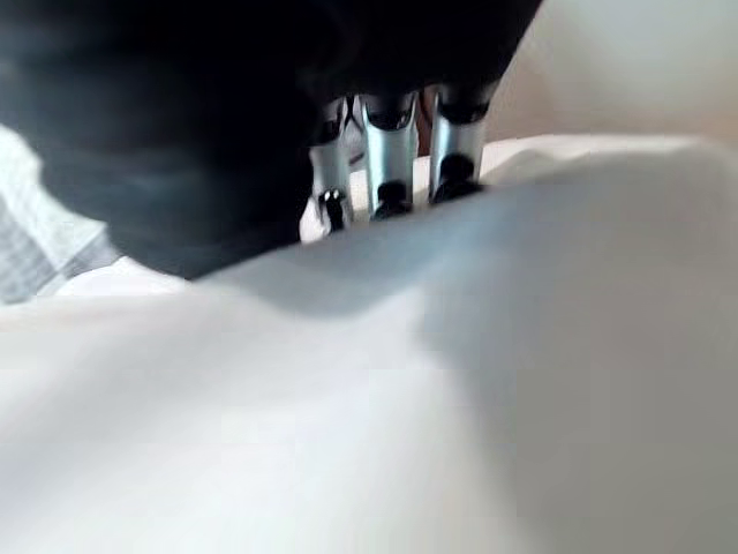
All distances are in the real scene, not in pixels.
> I'm wondering how far the spot at (633,350) is from the spot at (95,315).
13.5 cm
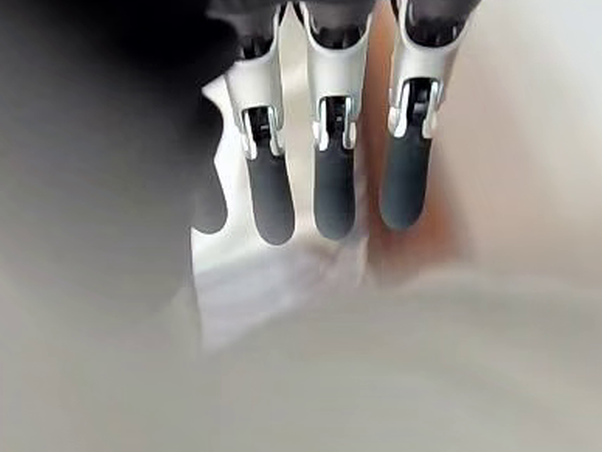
> I'm wondering how far the spot at (55,420) is from the spot at (149,176).
20.3 cm
